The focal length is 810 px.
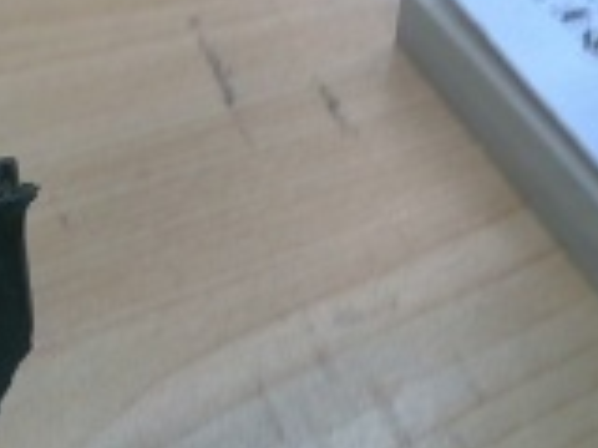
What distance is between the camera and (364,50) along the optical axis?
0.19 m

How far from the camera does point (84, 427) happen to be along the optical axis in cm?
14.2

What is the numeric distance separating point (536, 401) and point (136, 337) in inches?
2.87

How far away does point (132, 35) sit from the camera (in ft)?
0.62

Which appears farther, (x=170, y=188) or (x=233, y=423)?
(x=170, y=188)

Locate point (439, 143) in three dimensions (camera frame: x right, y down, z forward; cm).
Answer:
(3.1, -1.8, 17.7)

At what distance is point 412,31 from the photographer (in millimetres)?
182

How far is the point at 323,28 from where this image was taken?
193 mm

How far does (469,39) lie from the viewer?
0.543 ft

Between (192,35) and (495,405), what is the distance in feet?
0.35

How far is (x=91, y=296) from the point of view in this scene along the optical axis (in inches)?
6.08

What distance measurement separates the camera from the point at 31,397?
0.474 feet

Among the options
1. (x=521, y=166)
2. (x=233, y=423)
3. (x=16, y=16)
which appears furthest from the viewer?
(x=16, y=16)

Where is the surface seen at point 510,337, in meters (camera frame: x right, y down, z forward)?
(0.039, 0.021, 0.154)

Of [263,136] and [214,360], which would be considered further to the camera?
[263,136]

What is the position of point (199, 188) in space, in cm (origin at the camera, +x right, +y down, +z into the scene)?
(-2.1, -0.8, 16.8)

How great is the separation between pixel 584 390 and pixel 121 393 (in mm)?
83

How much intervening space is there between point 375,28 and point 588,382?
0.09 meters

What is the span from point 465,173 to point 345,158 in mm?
26

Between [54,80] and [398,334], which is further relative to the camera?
[54,80]

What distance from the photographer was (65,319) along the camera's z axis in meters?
0.15

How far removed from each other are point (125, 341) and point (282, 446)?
34 mm

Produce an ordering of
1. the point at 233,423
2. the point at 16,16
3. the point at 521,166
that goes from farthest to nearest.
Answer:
the point at 16,16, the point at 521,166, the point at 233,423
